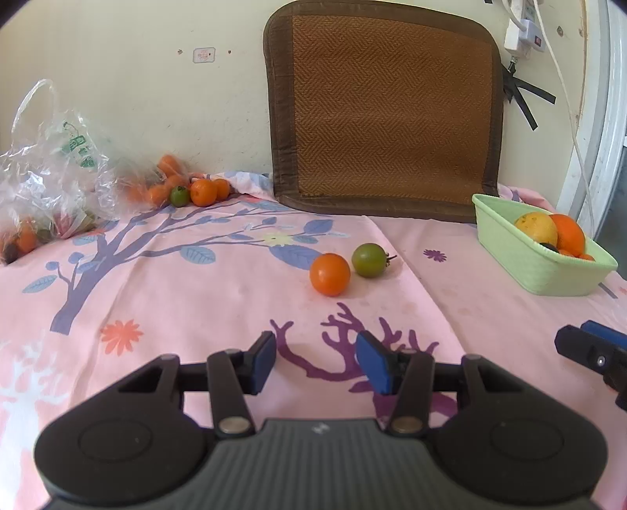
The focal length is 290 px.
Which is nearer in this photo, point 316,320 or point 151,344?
point 151,344

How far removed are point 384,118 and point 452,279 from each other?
270 mm

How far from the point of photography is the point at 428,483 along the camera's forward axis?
4.1 centimetres

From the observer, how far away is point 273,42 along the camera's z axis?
12.18 inches

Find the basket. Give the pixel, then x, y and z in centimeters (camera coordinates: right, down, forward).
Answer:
(520,266), at (20.0, -0.3, 24.3)

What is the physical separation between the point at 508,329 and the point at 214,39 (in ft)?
1.622

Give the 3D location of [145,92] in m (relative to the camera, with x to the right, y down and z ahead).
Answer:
(-0.267, -0.270, 0.324)

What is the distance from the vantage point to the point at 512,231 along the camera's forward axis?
241mm

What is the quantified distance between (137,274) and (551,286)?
384 millimetres

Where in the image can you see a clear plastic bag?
(55, 184)

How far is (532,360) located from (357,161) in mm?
357

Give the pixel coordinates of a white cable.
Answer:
(565, 97)

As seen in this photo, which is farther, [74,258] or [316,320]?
[74,258]

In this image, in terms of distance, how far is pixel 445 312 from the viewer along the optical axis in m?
0.208

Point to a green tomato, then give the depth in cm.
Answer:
(369, 260), 22.9 cm

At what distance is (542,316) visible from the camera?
0.209m

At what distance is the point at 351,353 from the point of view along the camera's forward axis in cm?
17.0

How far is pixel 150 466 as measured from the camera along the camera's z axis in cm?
4.1

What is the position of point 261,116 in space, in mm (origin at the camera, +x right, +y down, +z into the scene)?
(-87, -226, 382)

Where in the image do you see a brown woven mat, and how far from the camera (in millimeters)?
(384, 109), 376 millimeters

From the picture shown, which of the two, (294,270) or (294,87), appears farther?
(294,87)

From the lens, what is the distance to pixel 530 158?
0.449 meters

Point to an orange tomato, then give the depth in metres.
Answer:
[329, 274], 0.207 metres
